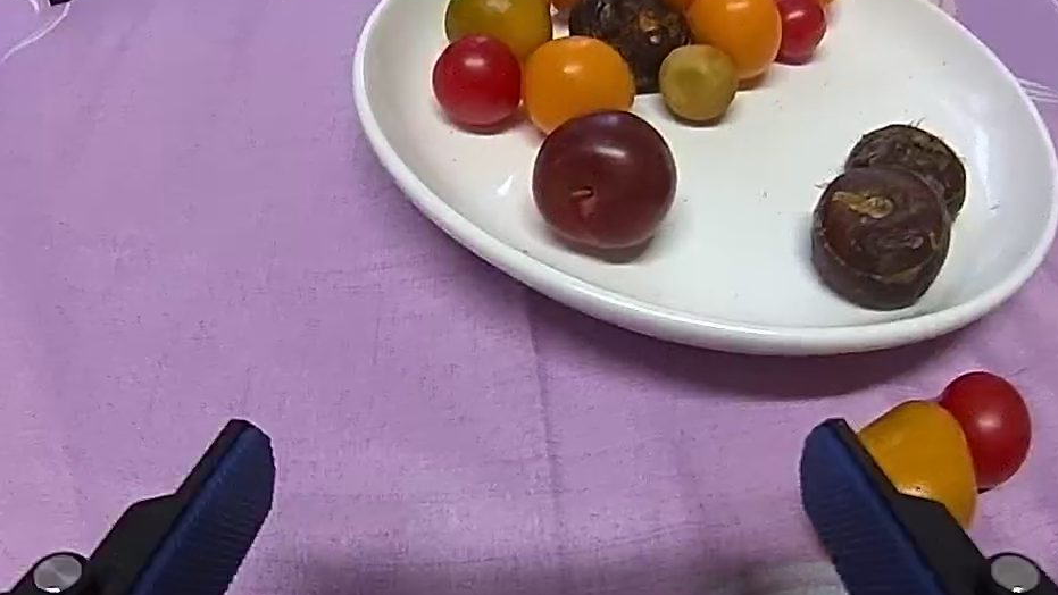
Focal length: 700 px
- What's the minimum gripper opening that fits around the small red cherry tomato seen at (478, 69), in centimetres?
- Approximately 3.0 centimeters
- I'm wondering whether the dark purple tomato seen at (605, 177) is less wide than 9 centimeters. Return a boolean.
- True
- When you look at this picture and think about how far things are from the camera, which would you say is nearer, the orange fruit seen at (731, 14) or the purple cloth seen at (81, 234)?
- The purple cloth
